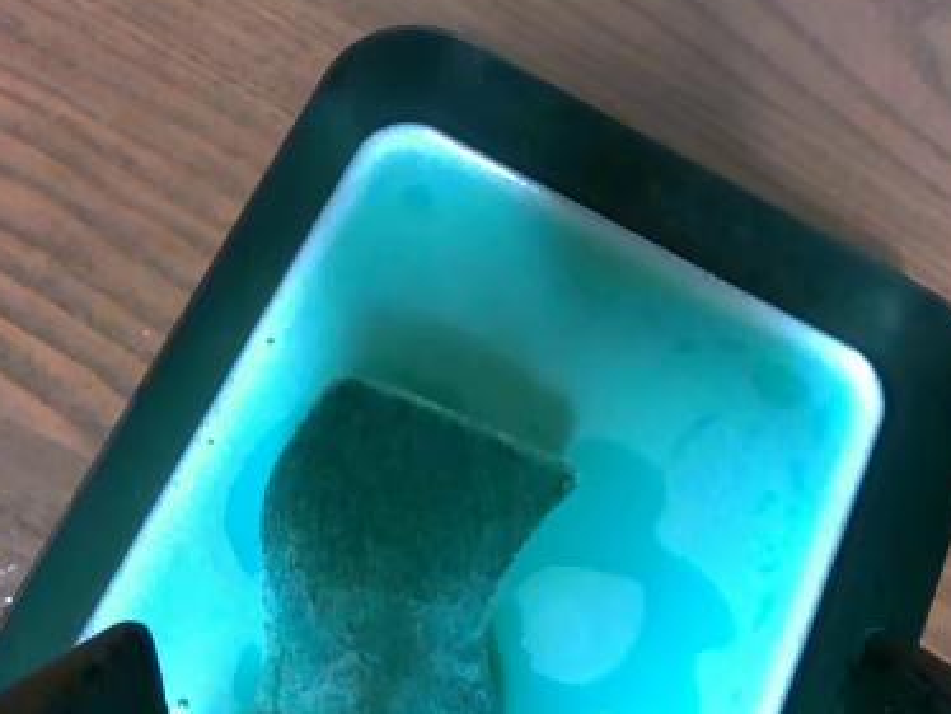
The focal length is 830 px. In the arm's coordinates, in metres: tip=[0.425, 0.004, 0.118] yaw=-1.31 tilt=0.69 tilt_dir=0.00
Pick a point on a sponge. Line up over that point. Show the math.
Sponge: pixel (410, 496)
Going straight down, the gripper lands at: (414, 613)
Gap right in the image: about -0.003 m
Gap up in the image: about 0.026 m
Image right, in the arm's axes = (cos(yaw), sin(yaw)) = (cos(-1.31), sin(-1.31)) = (0.258, -0.966)
Image up, in the arm's axes = (-sin(yaw), cos(yaw)) = (0.966, 0.258)
Move = gap right * image right + gap up * image up = -0.003 * (0.258, -0.966) + 0.026 * (0.966, 0.258) = (0.024, 0.010) m
Goal = tip + move = (0.425, 0.004) + (0.024, 0.010) = (0.449, 0.014) m
Length of the move = sqrt(0.024^2 + 0.010^2) = 0.026 m
Already lined up (within 0.02 m)? 0.026 >= 0.02, so no
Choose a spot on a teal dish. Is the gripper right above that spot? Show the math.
Teal dish: pixel (484, 255)
Going straight down, the gripper lands at: (414, 613)
Gap right in the image: about 0.019 m
Gap up in the image: about 0.094 m
Image right, in the arm's axes = (cos(yaw), sin(yaw)) = (cos(-1.31), sin(-1.31)) = (0.258, -0.966)
Image up, in the arm's axes = (-sin(yaw), cos(yaw)) = (0.966, 0.258)
Move = gap right * image right + gap up * image up = 0.019 * (0.258, -0.966) + 0.094 * (0.966, 0.258) = (0.096, 0.006) m
Goal = tip + move = (0.425, 0.004) + (0.096, 0.006) = (0.521, 0.010) m
Length of the move = sqrt(0.096^2 + 0.006^2) = 0.096 m
Lined up (within 0.02 m)? 0.096 >= 0.02, so no
